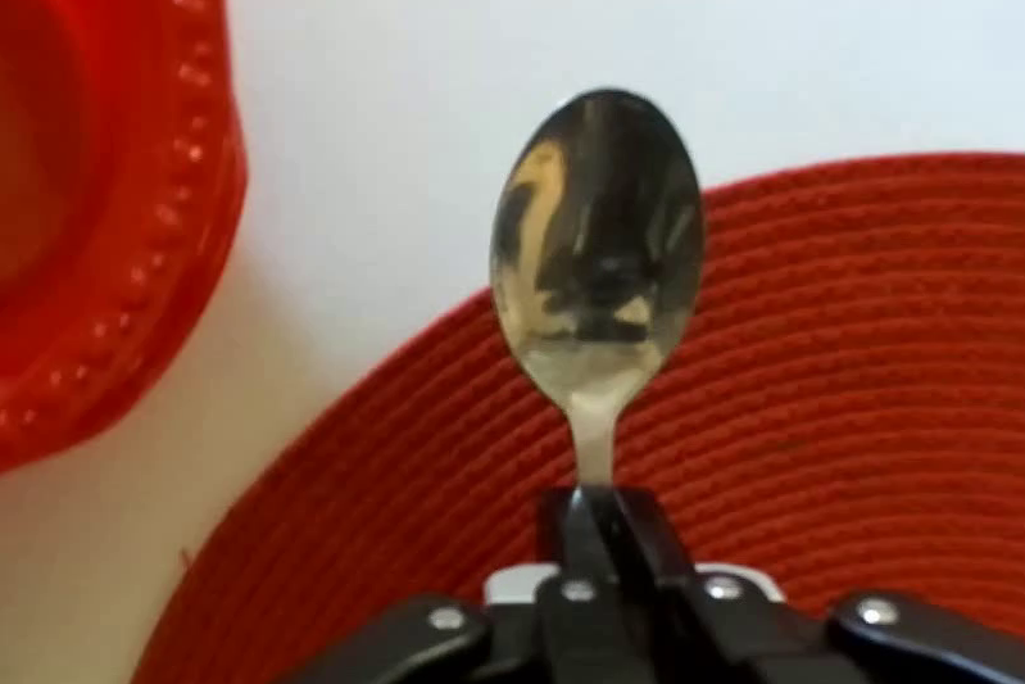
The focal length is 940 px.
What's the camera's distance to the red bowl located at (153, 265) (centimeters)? 14 cm
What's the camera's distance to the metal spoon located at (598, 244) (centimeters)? 16 cm
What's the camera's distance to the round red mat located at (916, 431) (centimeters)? 20 cm
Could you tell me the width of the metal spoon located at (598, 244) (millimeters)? 35 mm
